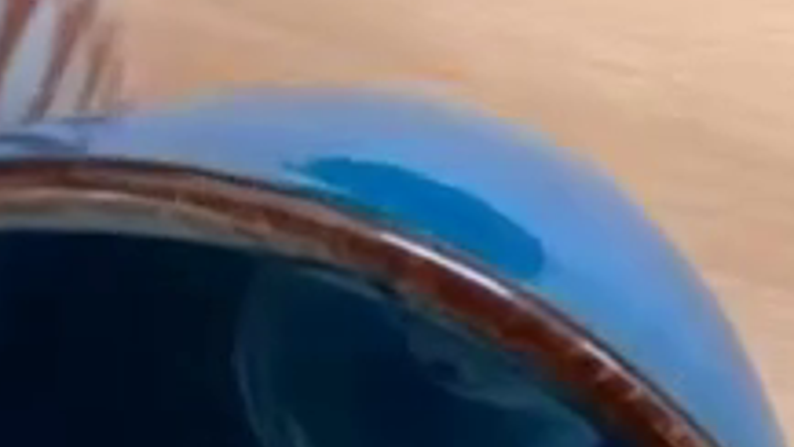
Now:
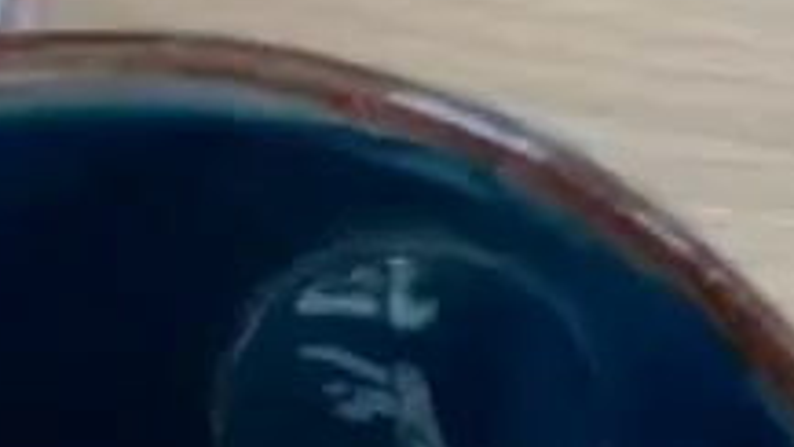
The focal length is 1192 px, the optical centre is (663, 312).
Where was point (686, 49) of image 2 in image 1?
[658, 178]
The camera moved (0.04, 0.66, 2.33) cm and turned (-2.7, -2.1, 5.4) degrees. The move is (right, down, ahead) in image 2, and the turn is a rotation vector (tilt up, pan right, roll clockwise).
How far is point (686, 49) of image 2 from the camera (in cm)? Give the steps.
In image 1: (658, 178)
Lens distortion: small
Corrected for the turn = (658, 178) rotated by (2.7, 2.1, -5.4) degrees = (686, 120)
Shift in y = 120 − 49 = 71 px
Pixels from centre = 120 − 312 = -192 px
Depth = (focal length × move down − pixels from centre × move ahead) / shift = (1192 × 0.66 − (-192) × 2.33) / 71 = (786.72 − (-447.36)) / 71 = 1234.08 / 71 = 17.4 cm
